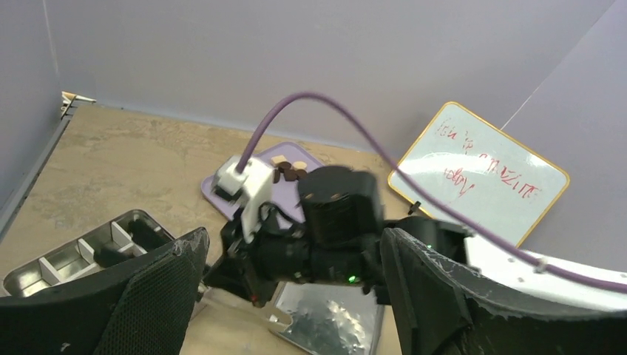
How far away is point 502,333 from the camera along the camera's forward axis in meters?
0.06

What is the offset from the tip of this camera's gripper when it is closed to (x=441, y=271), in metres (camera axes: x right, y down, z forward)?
(0.044, 0.002, -0.054)

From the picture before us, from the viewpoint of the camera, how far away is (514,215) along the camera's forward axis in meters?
0.77

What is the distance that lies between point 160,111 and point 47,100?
20.9 centimetres

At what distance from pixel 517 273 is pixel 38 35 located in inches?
31.63

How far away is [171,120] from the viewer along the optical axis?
74.6 cm

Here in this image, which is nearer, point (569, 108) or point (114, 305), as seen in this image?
point (114, 305)

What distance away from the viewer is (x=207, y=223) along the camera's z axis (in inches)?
23.05

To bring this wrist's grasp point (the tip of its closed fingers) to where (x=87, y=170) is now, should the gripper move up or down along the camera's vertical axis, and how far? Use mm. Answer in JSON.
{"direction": "up", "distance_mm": 43}

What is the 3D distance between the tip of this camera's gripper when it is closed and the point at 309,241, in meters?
0.16

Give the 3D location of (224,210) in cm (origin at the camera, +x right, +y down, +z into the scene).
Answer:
(-18.2, 5.8, 61.6)

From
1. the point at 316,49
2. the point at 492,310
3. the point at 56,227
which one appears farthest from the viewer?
the point at 316,49

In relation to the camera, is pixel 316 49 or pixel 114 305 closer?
pixel 114 305

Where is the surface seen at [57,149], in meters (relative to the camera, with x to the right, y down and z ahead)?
(-0.482, -0.057, 0.580)

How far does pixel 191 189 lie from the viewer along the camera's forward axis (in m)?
0.63

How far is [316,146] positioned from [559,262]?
67.2 cm

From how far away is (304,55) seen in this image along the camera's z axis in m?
0.73

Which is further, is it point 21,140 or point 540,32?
point 540,32

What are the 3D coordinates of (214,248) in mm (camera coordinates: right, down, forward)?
(-182, 119, 554)

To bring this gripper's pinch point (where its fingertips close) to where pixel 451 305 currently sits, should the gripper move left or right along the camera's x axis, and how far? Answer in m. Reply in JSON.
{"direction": "right", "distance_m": 0.043}

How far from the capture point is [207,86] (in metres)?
0.74

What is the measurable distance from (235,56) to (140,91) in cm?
23.4

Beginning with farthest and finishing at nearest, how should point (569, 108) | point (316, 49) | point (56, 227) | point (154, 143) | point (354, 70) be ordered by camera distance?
point (569, 108) > point (354, 70) > point (316, 49) > point (154, 143) > point (56, 227)

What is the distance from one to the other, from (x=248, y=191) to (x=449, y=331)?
0.23 metres

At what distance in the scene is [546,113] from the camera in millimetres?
884

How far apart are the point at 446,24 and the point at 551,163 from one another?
1.376 ft

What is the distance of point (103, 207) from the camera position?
0.53 metres
